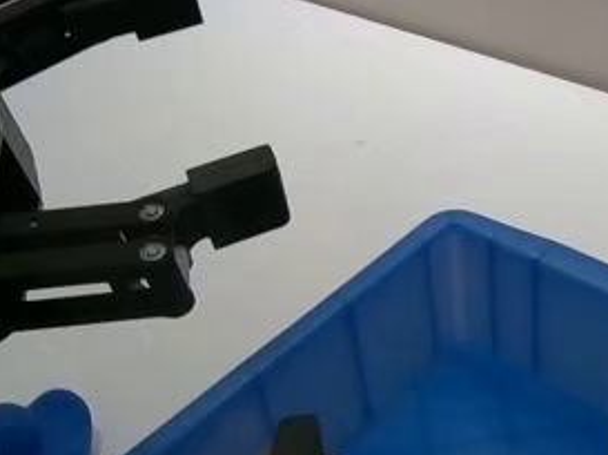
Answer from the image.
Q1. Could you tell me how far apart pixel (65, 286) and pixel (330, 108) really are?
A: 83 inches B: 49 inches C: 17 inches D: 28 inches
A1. C

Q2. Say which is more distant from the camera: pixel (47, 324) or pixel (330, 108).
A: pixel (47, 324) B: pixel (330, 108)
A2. B

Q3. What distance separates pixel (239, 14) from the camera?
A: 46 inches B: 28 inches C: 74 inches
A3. B

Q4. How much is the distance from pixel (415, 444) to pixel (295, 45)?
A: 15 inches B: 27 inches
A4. A

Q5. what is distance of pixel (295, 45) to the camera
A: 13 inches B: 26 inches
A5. B

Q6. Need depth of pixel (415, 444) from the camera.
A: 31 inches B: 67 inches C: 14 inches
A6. C

